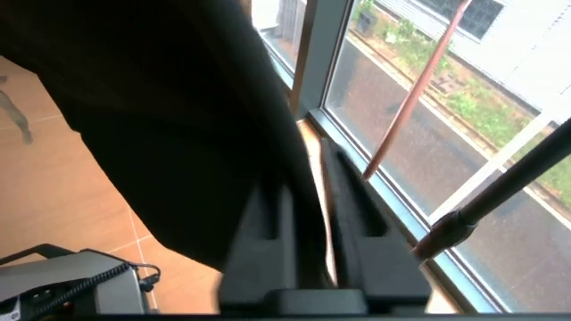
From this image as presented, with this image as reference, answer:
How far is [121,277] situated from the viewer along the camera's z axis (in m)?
0.772

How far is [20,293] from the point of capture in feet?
2.318

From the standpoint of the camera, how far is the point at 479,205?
1.013ft

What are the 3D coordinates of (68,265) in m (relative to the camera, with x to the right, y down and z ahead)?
(-0.588, 0.285, 0.773)

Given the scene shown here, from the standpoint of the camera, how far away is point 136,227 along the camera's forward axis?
1.119 m

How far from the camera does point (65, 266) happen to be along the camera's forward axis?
0.770 meters

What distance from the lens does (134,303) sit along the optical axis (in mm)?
736

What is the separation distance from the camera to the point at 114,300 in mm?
735

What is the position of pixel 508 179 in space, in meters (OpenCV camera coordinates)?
(0.216, 0.018, 0.274)

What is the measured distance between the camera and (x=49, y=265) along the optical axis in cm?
76.3

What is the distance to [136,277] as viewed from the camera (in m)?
0.778

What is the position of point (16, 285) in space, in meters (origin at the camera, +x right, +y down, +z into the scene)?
(-0.675, 0.315, 0.715)
